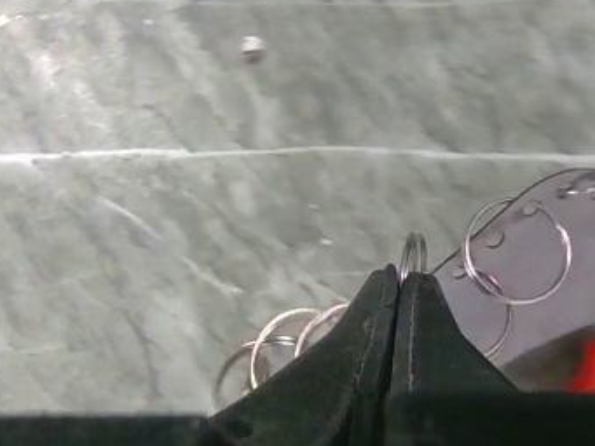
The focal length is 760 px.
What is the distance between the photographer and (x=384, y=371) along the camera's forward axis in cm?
9.4

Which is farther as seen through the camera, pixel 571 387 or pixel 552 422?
pixel 571 387

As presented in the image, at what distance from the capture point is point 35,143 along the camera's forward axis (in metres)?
0.221

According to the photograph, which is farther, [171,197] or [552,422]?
[171,197]

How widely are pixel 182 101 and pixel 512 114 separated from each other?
0.089 metres

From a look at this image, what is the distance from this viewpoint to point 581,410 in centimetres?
3.3

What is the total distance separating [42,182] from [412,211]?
0.101m

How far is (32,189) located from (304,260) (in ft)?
0.252

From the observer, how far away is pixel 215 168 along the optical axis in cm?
21.3

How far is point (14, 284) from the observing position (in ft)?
0.743

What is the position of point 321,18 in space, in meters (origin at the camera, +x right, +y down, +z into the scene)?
(0.007, -0.055, 0.203)

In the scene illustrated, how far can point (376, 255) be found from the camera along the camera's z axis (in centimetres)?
20.8

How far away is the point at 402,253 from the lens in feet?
0.679

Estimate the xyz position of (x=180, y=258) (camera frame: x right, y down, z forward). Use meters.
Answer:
(-0.031, 0.010, 0.218)

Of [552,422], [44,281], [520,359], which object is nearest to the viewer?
[552,422]

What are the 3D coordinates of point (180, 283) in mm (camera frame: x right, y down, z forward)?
(-31, 16, 219)

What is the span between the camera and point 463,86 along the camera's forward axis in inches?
7.83

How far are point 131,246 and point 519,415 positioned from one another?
0.638 ft

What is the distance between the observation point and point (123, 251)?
0.723 feet

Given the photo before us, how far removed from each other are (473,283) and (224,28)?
9.6cm

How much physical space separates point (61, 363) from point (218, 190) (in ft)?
0.217

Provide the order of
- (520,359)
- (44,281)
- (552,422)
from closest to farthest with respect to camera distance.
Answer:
(552,422) → (520,359) → (44,281)
